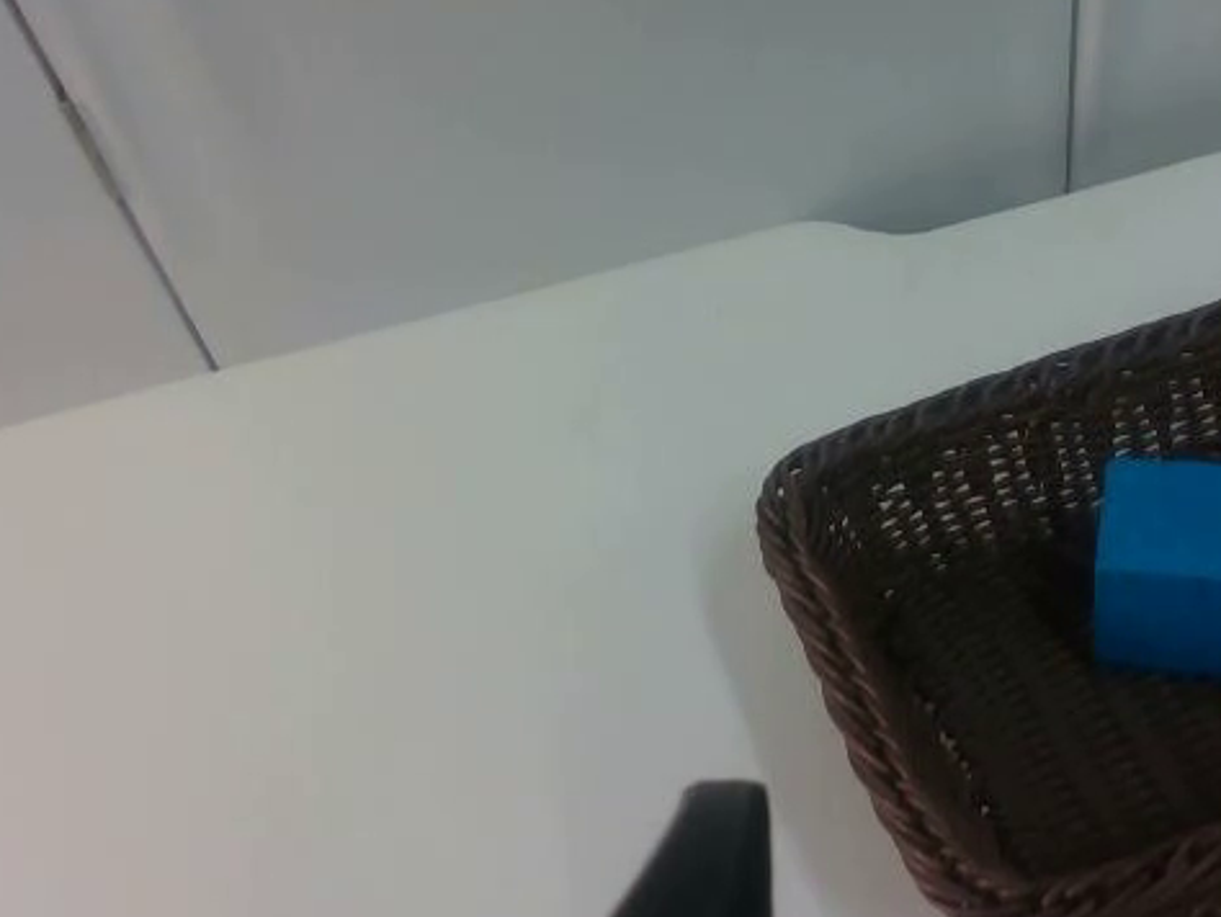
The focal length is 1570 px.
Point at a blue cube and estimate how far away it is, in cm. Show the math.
Pixel: (1175, 578)
Edge pixels: (1169, 670), (1184, 461)
Size in the image = sqrt((1184 - 1169)^2 + (670 - 461)^2) = 210 px
True size: about 6.8 cm
Depth = focal length * true size / size in the image = 1570 * 6.8 / 210 = 50.8 cm
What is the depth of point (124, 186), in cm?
61.1
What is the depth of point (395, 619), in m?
0.593
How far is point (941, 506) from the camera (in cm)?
55.5
